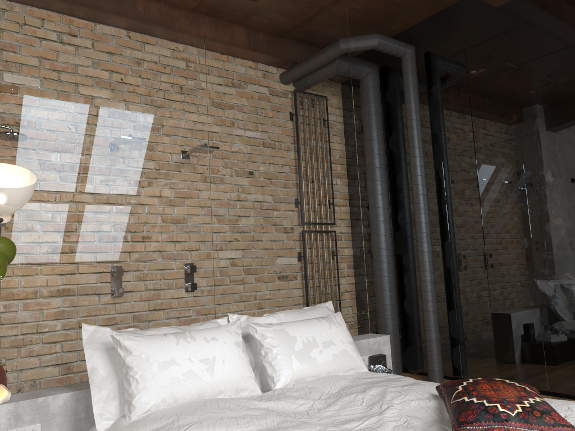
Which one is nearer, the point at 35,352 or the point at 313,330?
the point at 35,352

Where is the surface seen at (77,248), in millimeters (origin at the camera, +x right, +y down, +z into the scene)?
(-1169, 183, 2774)

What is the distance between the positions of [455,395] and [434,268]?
273 centimetres

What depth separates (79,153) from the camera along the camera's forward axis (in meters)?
2.84

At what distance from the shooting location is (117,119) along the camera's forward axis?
3.00m

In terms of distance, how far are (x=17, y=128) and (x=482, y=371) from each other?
3.90 m

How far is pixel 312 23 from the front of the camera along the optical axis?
4.09 m

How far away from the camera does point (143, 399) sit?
2266 millimetres

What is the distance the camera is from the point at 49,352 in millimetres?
2625

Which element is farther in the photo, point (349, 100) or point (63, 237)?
point (349, 100)

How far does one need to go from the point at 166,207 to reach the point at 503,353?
9.66ft

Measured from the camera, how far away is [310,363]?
2841 millimetres

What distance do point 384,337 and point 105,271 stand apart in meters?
2.14

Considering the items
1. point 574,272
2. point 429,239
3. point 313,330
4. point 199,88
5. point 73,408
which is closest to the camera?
point 73,408

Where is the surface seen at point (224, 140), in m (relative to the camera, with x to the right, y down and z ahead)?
(-0.43, -0.52, 3.44)

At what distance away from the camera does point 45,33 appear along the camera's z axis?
9.23 ft

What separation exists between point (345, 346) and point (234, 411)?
1.02 meters

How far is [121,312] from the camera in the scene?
2875 millimetres

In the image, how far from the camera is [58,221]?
2.73 metres

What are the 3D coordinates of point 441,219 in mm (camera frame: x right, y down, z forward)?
(1417, 34, 4579)

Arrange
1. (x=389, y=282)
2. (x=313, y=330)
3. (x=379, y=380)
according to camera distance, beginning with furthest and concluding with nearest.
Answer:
1. (x=389, y=282)
2. (x=313, y=330)
3. (x=379, y=380)

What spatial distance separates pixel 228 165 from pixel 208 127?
0.97 feet

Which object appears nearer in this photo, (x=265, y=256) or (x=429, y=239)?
(x=265, y=256)
